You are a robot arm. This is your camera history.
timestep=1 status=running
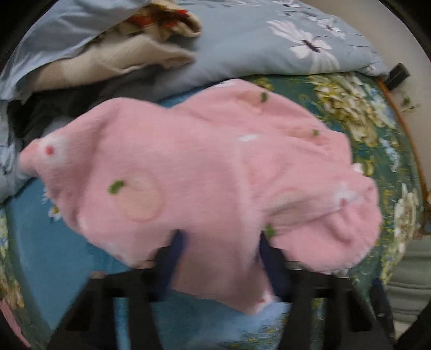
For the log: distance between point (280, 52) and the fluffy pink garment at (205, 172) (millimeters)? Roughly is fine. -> 258 mm
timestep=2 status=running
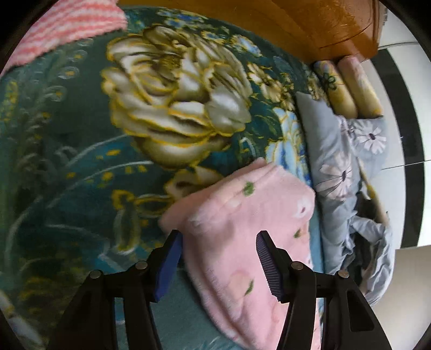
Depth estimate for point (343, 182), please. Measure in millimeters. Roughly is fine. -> 304 mm
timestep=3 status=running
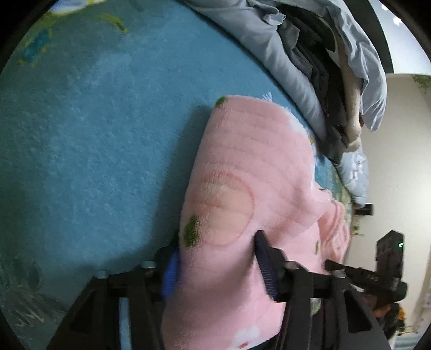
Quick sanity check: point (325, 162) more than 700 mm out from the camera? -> No
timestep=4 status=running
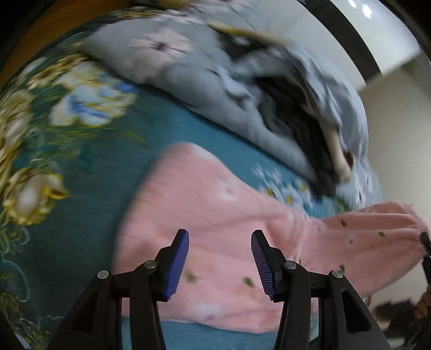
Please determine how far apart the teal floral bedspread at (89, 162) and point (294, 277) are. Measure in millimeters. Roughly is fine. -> 254 mm
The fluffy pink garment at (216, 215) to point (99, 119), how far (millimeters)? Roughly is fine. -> 235 mm
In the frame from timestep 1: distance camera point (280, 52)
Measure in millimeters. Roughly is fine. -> 197 mm
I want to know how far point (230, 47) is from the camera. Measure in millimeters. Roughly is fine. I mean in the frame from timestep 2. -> 217 mm
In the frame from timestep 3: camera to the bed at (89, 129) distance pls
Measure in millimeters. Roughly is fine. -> 83 mm
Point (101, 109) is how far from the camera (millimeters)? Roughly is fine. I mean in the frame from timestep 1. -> 128 mm
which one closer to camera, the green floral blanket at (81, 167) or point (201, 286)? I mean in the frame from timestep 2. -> The green floral blanket at (81, 167)
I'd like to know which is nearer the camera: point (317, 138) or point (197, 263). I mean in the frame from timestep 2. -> Point (197, 263)
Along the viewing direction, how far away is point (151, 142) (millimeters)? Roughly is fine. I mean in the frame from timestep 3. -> 114 mm
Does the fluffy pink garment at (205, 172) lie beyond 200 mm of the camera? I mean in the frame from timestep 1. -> No
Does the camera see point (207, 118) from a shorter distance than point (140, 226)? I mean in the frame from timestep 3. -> No
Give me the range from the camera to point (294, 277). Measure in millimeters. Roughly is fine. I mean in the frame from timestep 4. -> 64 mm
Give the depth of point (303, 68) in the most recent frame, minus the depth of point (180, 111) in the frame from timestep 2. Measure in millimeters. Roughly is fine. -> 97 mm
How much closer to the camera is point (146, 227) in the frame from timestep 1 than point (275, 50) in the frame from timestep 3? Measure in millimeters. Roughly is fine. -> 46 mm
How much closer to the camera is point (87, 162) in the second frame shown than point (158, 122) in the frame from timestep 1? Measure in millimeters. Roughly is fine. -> 45 mm
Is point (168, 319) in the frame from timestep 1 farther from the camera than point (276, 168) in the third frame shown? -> Yes
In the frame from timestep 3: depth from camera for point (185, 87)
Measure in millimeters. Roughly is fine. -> 131 mm
